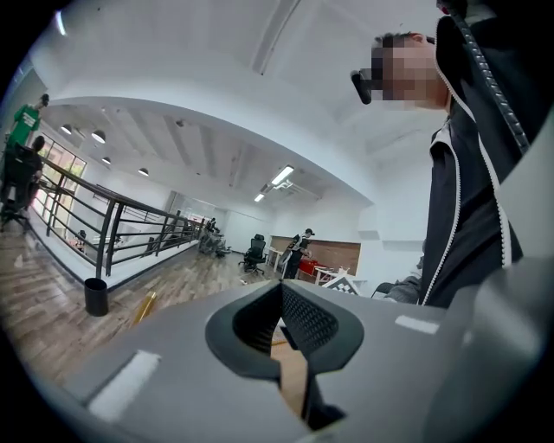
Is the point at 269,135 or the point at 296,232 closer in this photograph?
the point at 269,135

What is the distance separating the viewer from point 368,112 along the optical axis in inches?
61.12

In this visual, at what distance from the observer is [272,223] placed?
636.3cm

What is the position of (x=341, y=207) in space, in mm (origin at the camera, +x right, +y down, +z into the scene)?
(1649, -267, 3246)

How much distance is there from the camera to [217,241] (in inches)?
170.22

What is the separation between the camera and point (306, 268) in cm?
292.9

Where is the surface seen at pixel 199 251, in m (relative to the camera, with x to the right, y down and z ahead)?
(-2.870, 1.234, 4.226)

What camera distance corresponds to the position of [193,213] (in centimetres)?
564.4

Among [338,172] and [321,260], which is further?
[321,260]

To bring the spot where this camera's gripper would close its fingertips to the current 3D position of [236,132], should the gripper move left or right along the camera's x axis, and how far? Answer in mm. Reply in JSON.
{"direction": "left", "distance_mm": 516}

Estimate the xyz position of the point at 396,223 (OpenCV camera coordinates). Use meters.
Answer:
(2.025, 0.110, 1.814)

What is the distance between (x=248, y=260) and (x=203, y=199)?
367.9 cm

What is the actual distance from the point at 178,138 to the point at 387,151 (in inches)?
239.20

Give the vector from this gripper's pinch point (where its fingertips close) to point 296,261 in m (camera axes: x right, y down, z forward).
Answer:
(0.429, 1.053, 3.022)

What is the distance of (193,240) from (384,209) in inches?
258.64

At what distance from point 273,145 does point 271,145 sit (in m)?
0.035

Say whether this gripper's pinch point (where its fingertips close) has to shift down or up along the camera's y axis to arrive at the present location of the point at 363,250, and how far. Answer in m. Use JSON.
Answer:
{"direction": "down", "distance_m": 0.604}

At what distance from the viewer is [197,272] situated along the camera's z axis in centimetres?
234.9

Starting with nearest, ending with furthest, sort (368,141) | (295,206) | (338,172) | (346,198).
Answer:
1. (338,172)
2. (368,141)
3. (346,198)
4. (295,206)

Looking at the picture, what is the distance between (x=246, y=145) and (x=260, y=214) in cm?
340.8

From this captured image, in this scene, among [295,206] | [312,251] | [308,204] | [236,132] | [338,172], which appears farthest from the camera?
[295,206]

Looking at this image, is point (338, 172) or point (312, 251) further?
point (312, 251)

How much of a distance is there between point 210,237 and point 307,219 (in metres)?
3.403

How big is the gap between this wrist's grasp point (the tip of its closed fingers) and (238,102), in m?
2.009

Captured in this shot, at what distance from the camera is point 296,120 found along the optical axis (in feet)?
5.316

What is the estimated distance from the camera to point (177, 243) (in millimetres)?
3367

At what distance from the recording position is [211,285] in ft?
6.781
